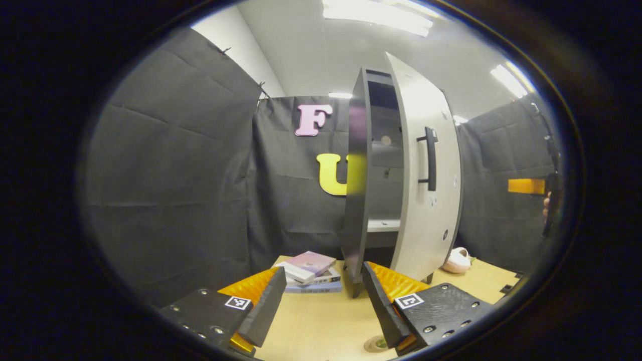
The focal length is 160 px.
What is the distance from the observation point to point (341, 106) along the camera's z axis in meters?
1.223

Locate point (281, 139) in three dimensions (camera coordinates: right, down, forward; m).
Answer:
(-0.298, -0.358, 1.141)

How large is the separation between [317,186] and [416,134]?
841 millimetres

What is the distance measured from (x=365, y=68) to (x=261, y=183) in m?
0.994

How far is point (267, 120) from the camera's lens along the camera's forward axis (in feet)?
3.817

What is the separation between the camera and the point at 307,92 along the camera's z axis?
2.791 m

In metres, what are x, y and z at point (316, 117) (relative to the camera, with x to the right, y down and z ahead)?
(-0.041, -0.590, 1.205)

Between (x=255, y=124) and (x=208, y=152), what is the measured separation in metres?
0.538

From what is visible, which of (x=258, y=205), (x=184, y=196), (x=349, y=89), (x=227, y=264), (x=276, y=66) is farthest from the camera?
(x=349, y=89)

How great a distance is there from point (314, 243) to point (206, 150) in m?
0.919

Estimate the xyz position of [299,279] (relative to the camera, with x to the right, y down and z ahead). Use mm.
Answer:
(-81, 414, 493)

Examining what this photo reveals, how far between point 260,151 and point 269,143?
0.099 metres

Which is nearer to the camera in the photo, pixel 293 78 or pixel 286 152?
pixel 286 152

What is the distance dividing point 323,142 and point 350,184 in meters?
0.585

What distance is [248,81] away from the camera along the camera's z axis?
0.992 metres

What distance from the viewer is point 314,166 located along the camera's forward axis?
1095 millimetres

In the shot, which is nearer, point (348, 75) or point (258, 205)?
point (258, 205)

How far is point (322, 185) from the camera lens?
105.8 centimetres

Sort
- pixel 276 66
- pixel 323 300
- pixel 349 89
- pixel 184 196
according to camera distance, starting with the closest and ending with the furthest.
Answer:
pixel 323 300 < pixel 184 196 < pixel 276 66 < pixel 349 89

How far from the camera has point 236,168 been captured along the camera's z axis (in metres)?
0.969

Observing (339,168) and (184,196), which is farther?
(339,168)

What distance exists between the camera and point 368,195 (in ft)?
1.494

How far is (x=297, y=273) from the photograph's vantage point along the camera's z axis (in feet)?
1.705
